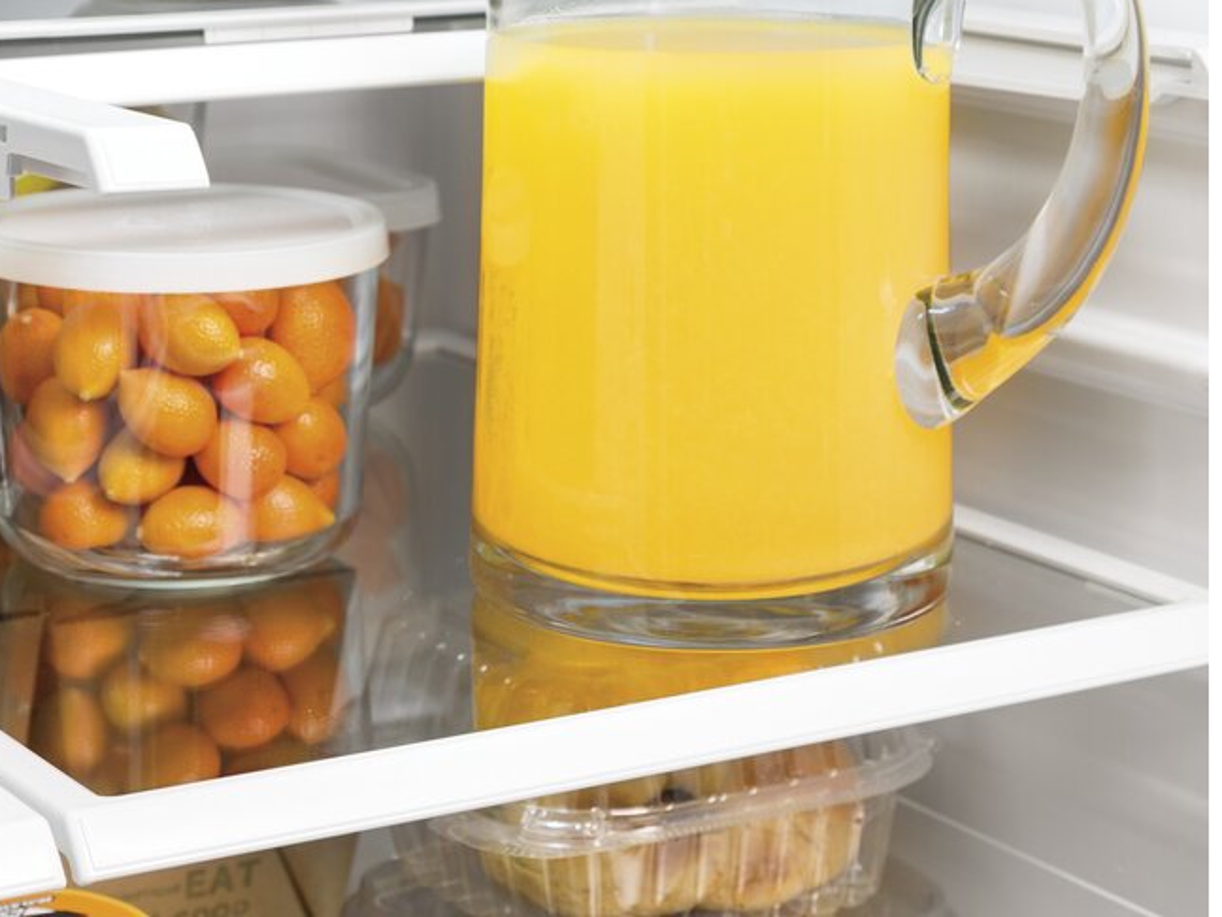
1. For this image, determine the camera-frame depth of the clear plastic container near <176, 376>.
116.1 centimetres
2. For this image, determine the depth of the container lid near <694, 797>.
115.2 centimetres
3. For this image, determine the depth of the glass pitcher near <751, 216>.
108.5 centimetres
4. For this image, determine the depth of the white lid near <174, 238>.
119.0 centimetres
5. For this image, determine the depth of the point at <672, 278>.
108.7 centimetres
